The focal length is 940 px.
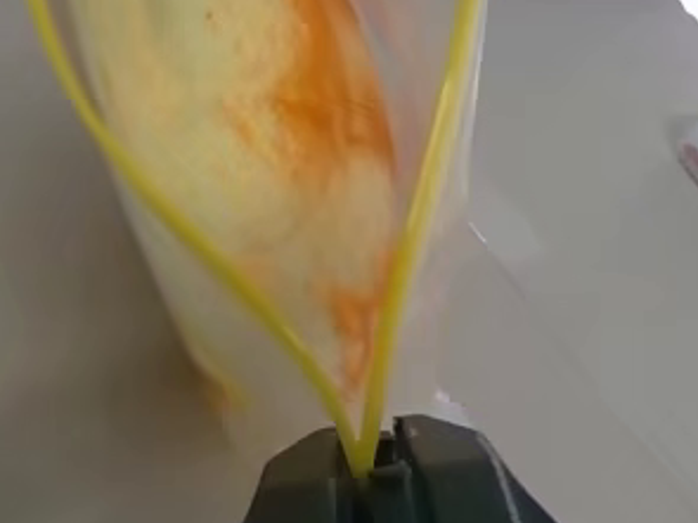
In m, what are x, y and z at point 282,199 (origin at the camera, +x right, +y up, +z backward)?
(-0.008, 0.007, -0.115)

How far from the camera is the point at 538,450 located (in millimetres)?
248

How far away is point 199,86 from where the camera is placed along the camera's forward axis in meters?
0.119

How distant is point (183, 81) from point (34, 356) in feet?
0.217

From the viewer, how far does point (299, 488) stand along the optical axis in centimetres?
8.0

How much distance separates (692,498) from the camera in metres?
0.288

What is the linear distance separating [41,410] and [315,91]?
2.99 inches

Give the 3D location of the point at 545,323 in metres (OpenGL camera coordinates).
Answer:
(0.060, -0.019, -0.290)

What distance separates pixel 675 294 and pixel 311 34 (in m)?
0.282

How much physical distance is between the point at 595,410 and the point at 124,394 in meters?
0.161

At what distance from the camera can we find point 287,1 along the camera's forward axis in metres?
0.123

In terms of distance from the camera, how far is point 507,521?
0.073m

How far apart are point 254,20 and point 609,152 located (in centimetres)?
31.3

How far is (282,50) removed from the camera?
120 millimetres

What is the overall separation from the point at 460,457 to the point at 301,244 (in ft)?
0.134

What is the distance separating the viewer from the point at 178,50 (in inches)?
4.76

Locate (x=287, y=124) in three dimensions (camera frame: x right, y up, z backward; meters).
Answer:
(-0.008, 0.017, -0.118)

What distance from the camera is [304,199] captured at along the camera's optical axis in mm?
116
